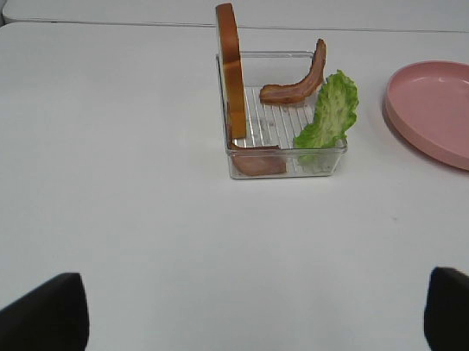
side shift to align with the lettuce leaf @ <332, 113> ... 0.093 meters right
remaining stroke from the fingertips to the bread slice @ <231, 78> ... 0.368 meters
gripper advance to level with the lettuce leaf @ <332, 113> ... 0.390 meters
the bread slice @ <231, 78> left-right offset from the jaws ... 0.022 meters left
